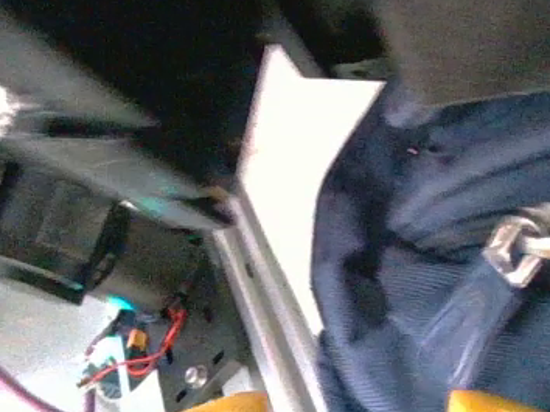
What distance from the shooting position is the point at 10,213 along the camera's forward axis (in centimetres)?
34.3

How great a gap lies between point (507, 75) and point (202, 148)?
41 millimetres

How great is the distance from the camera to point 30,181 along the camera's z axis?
0.348 m

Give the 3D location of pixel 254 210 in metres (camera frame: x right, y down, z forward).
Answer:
(-0.013, 0.003, 0.428)

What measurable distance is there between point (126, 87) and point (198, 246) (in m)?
0.373

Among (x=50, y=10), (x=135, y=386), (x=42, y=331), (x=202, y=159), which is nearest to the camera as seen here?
(x=50, y=10)

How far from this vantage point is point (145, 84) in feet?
0.206

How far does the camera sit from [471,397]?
0.084 metres

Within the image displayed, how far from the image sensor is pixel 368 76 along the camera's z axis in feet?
0.329

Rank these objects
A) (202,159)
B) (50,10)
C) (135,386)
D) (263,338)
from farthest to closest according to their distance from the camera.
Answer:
(135,386), (263,338), (202,159), (50,10)

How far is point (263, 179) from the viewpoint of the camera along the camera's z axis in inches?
17.14

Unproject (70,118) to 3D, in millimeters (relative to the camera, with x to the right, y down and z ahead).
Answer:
(-20, -9, 63)

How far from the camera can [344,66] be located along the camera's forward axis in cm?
10.0

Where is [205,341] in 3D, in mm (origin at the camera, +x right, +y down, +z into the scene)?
(-42, 84, 390)

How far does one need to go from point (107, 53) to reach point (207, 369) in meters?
0.342

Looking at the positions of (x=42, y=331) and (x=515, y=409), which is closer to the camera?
(x=515, y=409)

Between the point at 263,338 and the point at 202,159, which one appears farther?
the point at 263,338

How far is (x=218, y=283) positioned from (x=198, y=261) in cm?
2.9

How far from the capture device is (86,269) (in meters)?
0.359

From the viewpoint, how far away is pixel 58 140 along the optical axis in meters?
0.067

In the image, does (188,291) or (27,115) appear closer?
(27,115)
